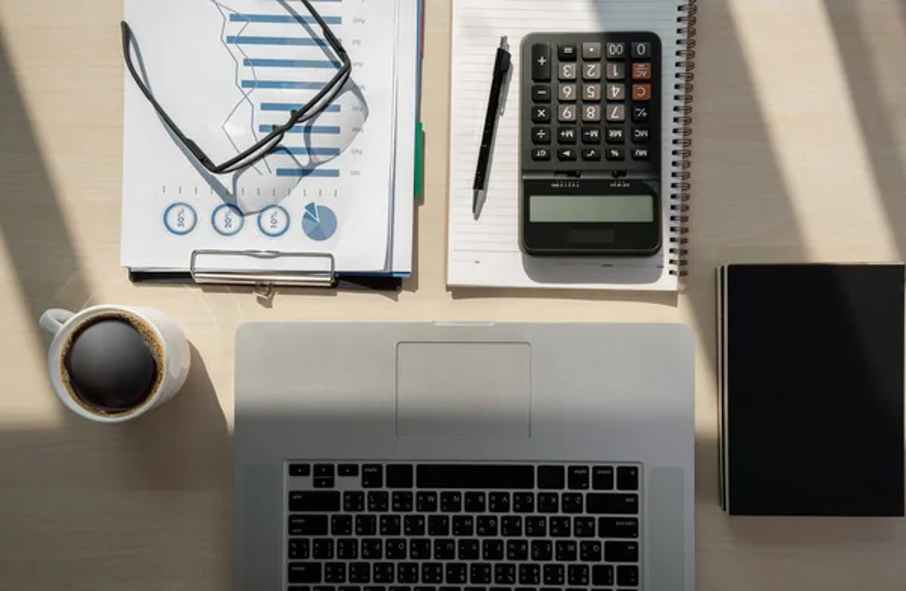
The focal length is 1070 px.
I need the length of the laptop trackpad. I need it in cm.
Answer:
10.5
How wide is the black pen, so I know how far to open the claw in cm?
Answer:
0.9
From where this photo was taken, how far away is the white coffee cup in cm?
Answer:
81.1
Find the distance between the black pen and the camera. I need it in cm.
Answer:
86.6
